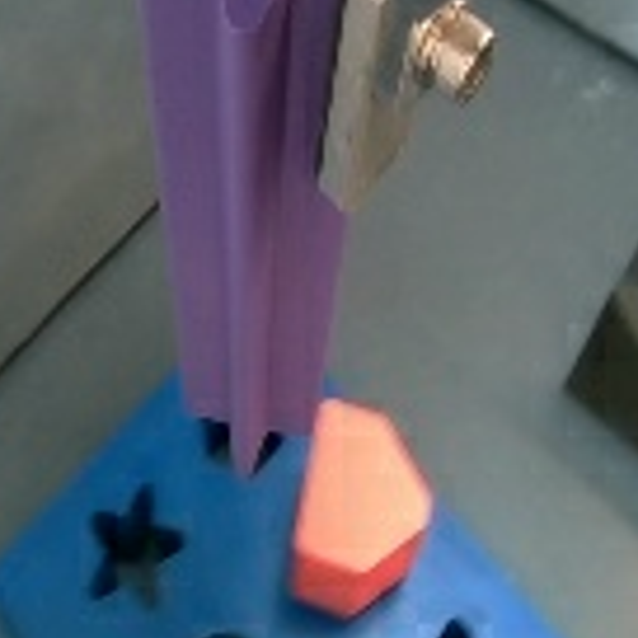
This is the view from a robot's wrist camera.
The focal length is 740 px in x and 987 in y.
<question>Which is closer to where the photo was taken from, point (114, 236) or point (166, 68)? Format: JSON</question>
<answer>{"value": "point (166, 68)"}</answer>
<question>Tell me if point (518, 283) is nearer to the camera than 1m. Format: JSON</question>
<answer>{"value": true}</answer>
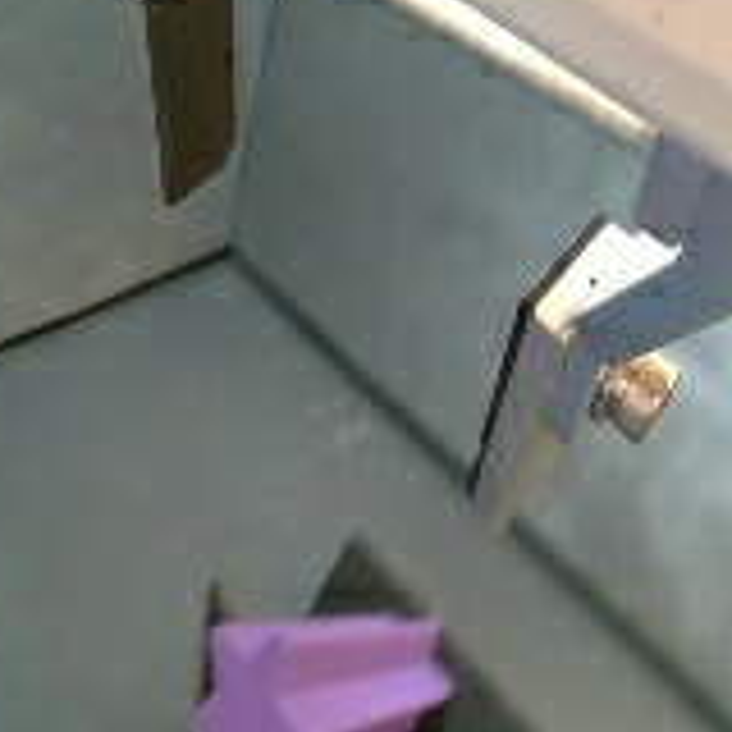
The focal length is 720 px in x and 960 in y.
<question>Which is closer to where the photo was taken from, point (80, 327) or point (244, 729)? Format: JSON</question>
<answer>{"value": "point (244, 729)"}</answer>
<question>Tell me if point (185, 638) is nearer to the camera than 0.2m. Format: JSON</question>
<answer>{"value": false}</answer>
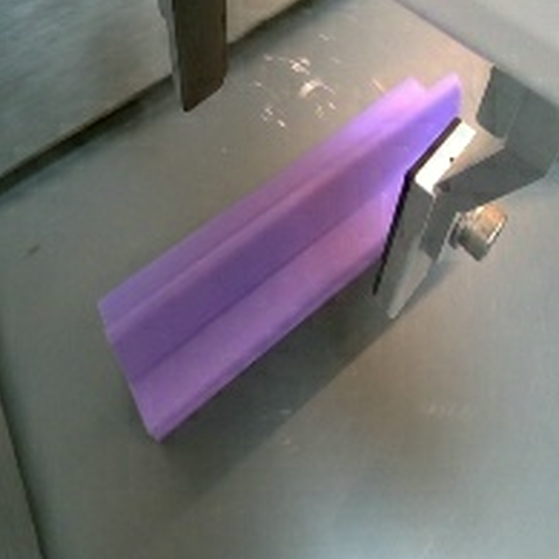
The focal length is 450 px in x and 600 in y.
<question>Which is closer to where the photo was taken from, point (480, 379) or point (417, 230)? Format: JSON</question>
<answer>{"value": "point (417, 230)"}</answer>
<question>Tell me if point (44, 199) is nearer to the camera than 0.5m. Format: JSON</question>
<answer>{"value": true}</answer>
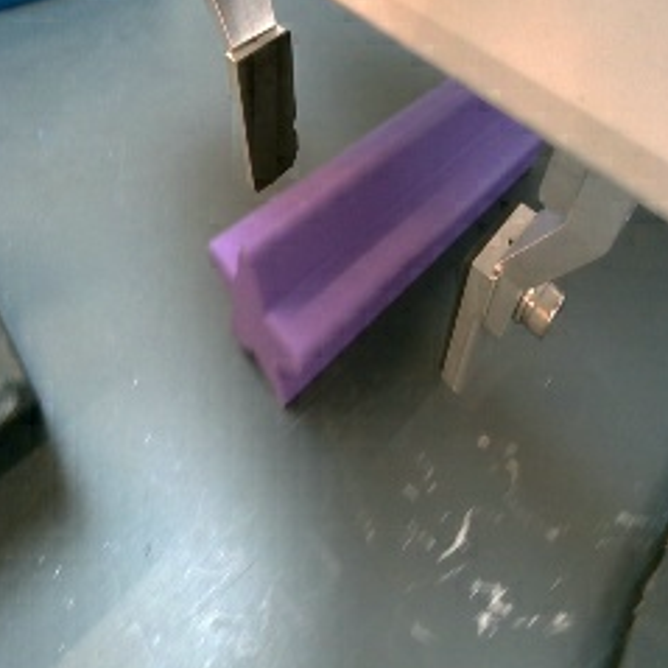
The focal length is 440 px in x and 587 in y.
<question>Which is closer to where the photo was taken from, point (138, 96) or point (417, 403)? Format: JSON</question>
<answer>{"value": "point (417, 403)"}</answer>
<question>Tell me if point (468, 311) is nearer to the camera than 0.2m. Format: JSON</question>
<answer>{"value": true}</answer>
